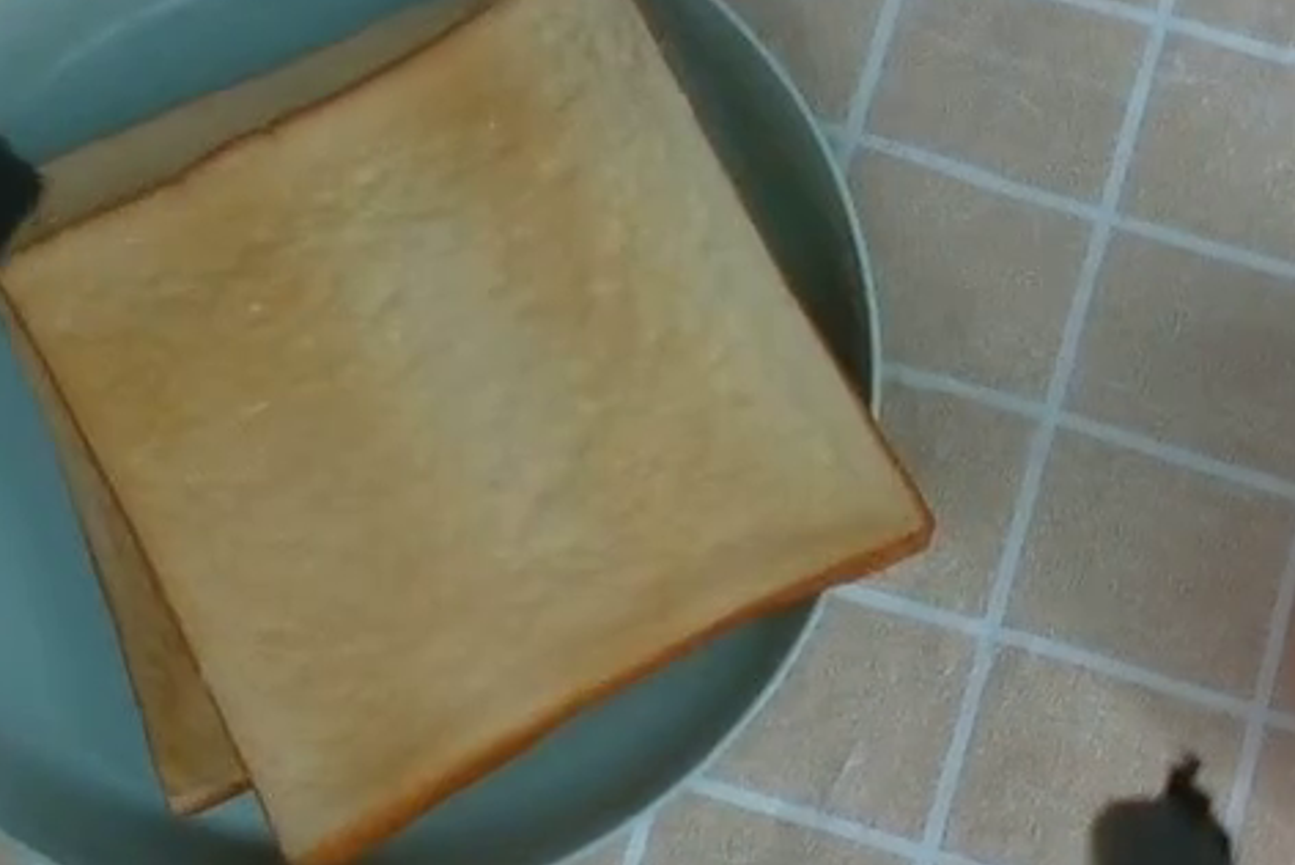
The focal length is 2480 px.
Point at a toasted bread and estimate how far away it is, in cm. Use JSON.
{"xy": [484, 437], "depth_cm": 40.1}
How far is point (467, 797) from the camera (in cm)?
41.2
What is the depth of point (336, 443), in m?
0.401
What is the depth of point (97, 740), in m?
0.422
